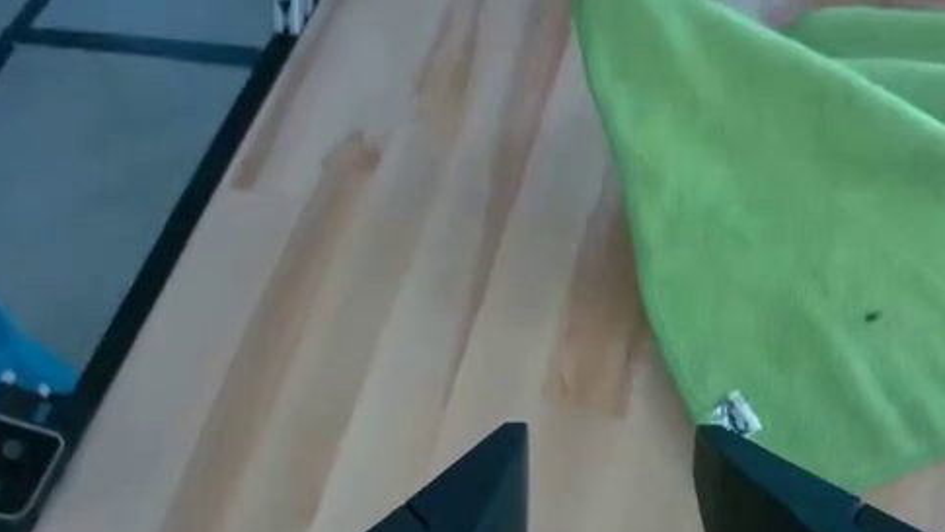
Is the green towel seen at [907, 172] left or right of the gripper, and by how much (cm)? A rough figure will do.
Right: 17 cm
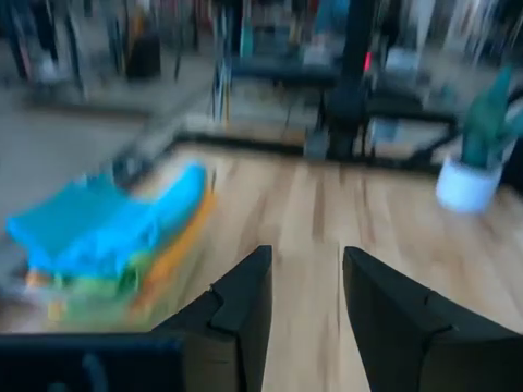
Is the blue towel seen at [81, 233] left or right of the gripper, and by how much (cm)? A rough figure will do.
Left: 23 cm
